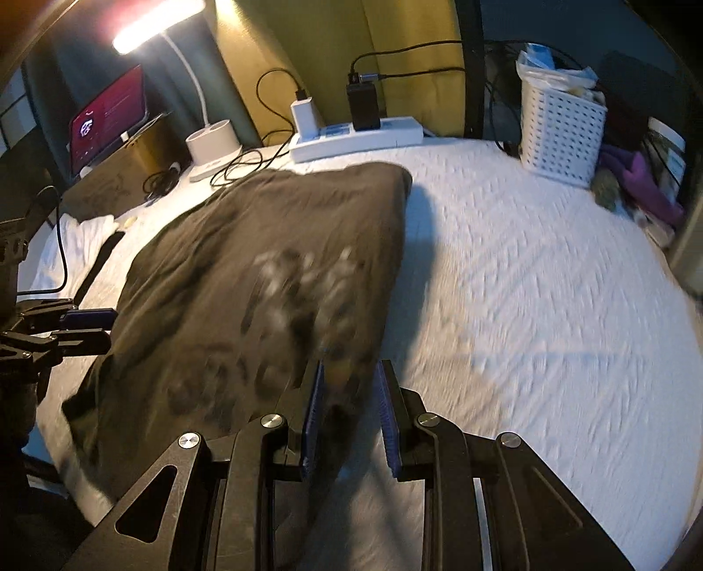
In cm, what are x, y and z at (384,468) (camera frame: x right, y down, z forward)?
(1.7, 8.3, 11.5)

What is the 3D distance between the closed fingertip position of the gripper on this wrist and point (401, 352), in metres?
0.038

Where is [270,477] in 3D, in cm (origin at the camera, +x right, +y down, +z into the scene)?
(-2.1, 4.7, 5.9)

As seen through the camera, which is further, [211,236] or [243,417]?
[211,236]

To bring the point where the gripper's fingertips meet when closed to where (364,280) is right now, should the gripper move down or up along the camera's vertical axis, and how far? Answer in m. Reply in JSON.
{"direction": "up", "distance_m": 0.048}

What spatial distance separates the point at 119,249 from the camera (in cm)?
31.0

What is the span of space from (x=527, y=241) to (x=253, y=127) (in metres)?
0.461

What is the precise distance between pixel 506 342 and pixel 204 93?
538mm

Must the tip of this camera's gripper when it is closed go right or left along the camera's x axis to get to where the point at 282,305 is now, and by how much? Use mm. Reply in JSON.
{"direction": "left", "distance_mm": 41}

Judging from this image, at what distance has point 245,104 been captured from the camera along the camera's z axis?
0.346 meters

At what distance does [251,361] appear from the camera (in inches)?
5.63

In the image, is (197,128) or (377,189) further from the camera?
(197,128)

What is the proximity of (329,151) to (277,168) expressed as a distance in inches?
3.04

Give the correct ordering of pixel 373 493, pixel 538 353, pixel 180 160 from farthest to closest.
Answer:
pixel 180 160 > pixel 538 353 > pixel 373 493

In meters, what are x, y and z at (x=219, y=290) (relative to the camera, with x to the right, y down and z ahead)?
(-0.092, -0.007, 0.176)

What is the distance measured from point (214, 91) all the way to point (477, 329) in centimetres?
50.4

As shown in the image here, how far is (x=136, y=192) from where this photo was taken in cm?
36.6

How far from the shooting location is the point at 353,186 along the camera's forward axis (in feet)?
0.697

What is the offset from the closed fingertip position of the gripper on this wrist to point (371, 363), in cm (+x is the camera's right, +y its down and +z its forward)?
(1.0, -0.4, 1.1)

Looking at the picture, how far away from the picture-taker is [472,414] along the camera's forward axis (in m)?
0.123

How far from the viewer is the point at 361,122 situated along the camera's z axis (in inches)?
11.93

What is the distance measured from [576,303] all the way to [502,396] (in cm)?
9.4

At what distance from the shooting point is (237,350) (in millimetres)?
148

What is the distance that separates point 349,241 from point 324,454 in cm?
12.5

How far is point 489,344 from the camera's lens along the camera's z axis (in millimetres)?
144

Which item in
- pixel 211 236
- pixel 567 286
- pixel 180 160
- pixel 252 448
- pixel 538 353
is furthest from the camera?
pixel 180 160

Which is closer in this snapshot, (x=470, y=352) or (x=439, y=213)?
(x=470, y=352)
